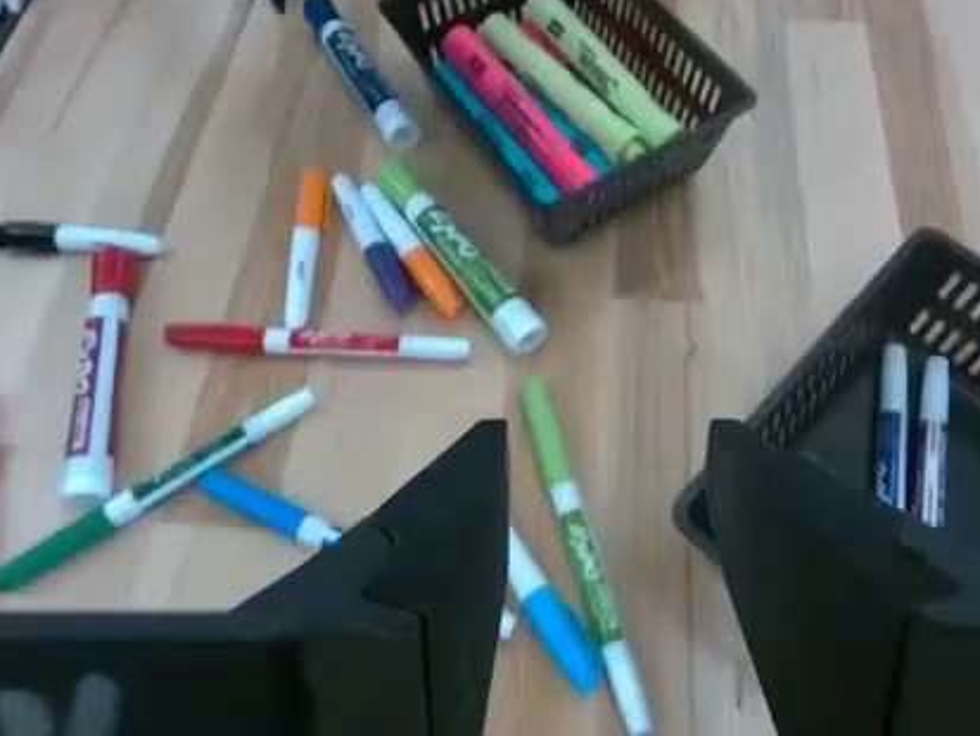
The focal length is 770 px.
Question: After trading the spots of the green marker at (86, 533) and the blue marker at (338, 39), which way would the blue marker at (338, 39) have moved in the picture, left or right?
Answer: left

Question: If a bug swapped left and right in a detector, which object would it wrongly call the right one, the blue marker at (338, 39) or the green marker at (86, 533)?
Answer: the green marker

